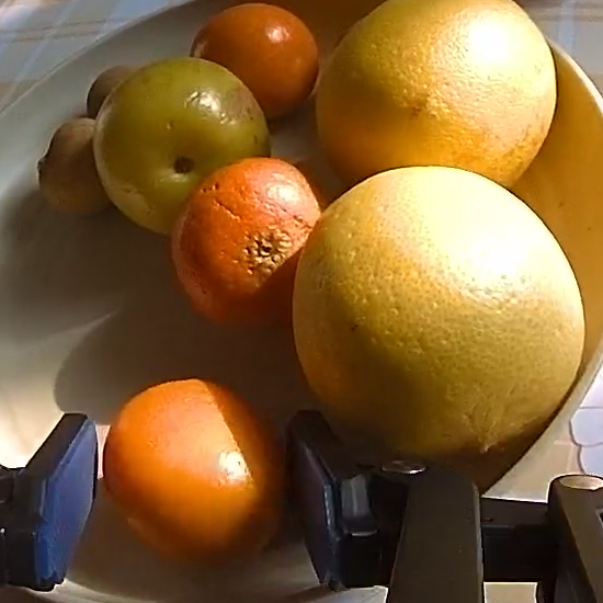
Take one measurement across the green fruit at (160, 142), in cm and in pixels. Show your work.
Real span ≈ 4.4 cm
Edges: (104, 189), (239, 80)
Span in the image = sqrt((239 - 104)^2 + (189 - 80)^2) = 174 px
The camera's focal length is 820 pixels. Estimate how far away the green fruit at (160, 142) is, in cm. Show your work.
Distance = focal length * real span / span in the image = 820 * 4.4 / 174 = 20.7 cm
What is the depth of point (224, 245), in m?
0.18
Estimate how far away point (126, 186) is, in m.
0.21
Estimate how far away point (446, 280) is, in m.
0.13
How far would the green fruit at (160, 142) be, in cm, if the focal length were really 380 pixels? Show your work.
Distance = focal length * real span / span in the image = 380 * 4.4 / 174 = 9.6 cm
